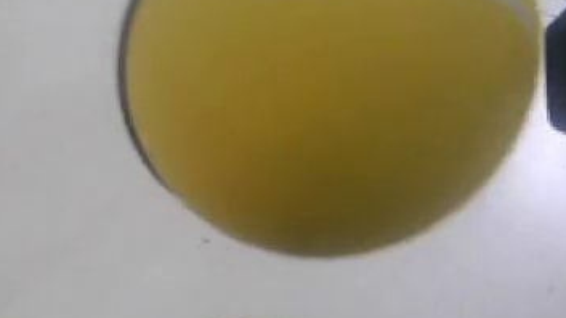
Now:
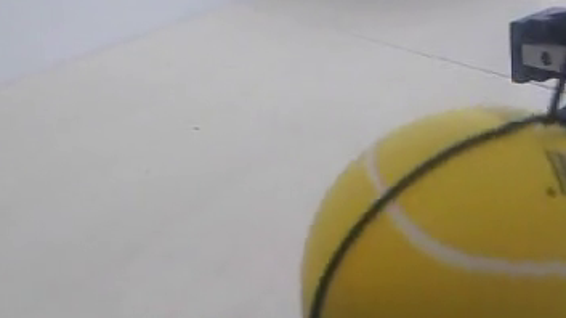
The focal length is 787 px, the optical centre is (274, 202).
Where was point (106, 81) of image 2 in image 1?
out of view
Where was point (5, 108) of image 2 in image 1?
out of view
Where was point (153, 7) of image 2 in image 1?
out of view
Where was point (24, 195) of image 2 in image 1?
out of view
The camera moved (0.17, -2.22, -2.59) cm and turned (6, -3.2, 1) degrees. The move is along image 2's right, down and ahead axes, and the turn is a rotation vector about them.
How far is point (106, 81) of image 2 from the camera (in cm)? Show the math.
Same point in image 1: out of view, so can't triangulate
Estimated depth ≈ 68.1 cm
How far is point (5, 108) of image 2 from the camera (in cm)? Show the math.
Same point in image 1: out of view, so can't triangulate
Estimated depth ≈ 62.4 cm
